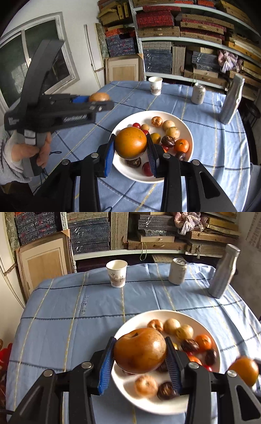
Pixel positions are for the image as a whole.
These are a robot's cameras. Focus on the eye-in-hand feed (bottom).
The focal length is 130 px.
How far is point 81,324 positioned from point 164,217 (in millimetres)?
1203

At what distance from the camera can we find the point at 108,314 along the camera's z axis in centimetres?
38.7

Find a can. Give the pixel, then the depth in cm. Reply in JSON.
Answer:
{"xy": [177, 271], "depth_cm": 43.1}

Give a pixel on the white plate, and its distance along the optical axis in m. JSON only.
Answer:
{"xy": [141, 404], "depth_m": 0.202}

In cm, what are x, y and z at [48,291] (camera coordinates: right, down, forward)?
(-33.6, -10.0, 45.9)

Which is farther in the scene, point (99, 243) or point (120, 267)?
point (99, 243)

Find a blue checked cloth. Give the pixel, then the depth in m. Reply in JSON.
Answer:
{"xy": [55, 316], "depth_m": 0.380}

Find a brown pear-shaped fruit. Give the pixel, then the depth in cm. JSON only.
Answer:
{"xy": [140, 350], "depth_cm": 9.3}

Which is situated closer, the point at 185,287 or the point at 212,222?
the point at 185,287

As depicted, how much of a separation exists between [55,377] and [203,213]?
1.60 metres

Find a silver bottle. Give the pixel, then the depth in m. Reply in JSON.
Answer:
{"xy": [224, 271], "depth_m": 0.349}

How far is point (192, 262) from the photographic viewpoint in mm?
1279

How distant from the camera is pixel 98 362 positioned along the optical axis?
0.09 m

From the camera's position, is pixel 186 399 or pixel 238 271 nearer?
pixel 186 399

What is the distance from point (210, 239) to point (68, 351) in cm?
147.2

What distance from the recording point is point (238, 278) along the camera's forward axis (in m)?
1.20

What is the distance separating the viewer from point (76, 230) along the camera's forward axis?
3.128 feet

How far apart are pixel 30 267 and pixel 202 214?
1.85m

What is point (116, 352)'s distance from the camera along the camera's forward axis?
0.10m

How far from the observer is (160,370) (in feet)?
0.87

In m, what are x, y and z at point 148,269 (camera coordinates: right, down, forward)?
(0.073, -0.206, 0.534)

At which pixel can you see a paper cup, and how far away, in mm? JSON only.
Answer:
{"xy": [117, 274], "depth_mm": 415}

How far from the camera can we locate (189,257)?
1.25 m
